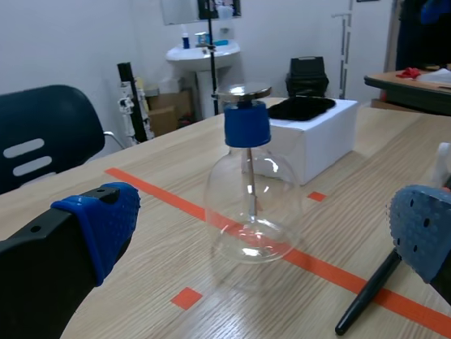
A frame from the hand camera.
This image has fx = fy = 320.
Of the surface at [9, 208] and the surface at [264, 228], the surface at [264, 228] is higher.
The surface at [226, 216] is 5.7 cm above the tabletop.
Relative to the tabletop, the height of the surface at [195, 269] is 0.0 cm.
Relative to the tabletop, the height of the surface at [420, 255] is 14.2 cm.
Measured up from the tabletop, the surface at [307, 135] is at 6.9 cm.
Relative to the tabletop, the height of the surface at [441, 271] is 14.3 cm.
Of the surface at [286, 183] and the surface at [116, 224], the surface at [286, 183] is lower.
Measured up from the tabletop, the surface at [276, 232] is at 3.8 cm.
